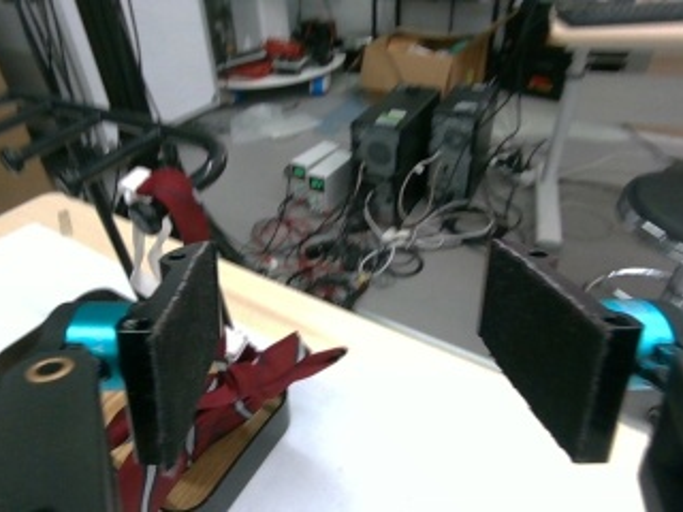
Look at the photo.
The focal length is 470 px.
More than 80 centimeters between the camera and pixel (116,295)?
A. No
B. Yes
A
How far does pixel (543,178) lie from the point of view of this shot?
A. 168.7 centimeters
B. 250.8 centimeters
A
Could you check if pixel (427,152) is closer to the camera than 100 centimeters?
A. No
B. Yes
A
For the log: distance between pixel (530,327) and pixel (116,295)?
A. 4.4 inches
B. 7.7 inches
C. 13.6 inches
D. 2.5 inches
C
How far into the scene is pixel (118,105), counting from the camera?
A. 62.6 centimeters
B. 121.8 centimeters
B
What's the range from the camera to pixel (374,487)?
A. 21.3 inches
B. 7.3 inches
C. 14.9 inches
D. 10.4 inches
D
